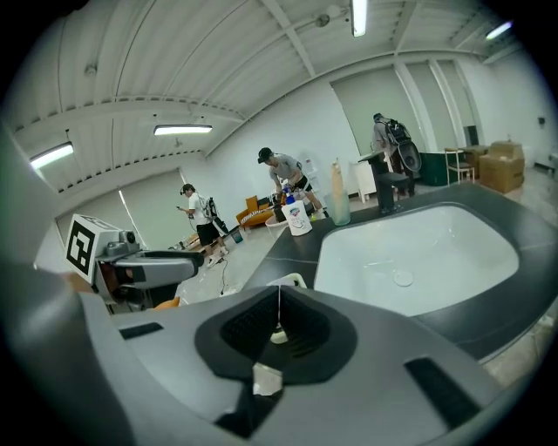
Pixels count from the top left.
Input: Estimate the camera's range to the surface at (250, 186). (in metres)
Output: 3.49 meters
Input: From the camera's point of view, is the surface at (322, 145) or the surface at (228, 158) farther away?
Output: the surface at (228, 158)
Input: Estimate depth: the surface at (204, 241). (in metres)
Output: 2.24 meters
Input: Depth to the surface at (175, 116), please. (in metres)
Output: 1.54 meters
